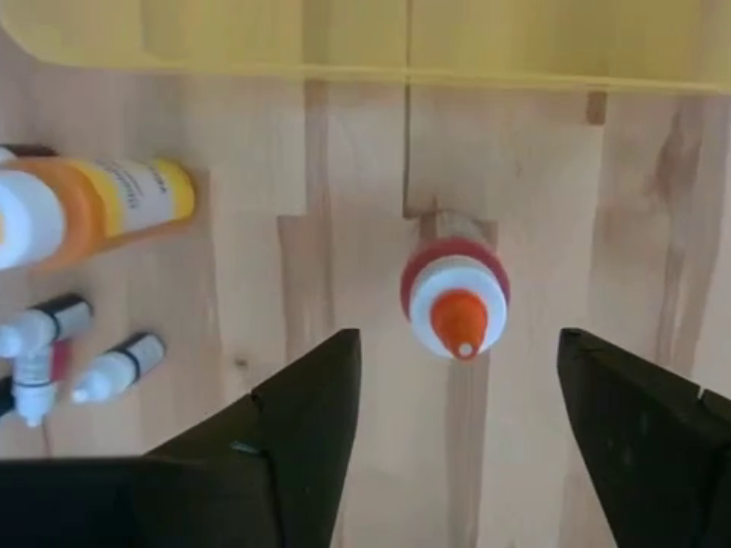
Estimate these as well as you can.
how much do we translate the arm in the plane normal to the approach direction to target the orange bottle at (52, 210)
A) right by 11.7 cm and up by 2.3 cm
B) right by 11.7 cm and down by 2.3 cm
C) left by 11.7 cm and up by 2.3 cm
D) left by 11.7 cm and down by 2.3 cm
C
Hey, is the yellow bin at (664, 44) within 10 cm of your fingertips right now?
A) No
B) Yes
A
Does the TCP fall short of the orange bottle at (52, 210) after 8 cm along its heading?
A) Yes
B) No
B
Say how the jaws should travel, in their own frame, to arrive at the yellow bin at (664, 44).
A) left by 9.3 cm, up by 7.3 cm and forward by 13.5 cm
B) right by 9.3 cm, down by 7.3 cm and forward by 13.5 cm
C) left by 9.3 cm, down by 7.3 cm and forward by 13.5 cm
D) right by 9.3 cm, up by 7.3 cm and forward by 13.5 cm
D
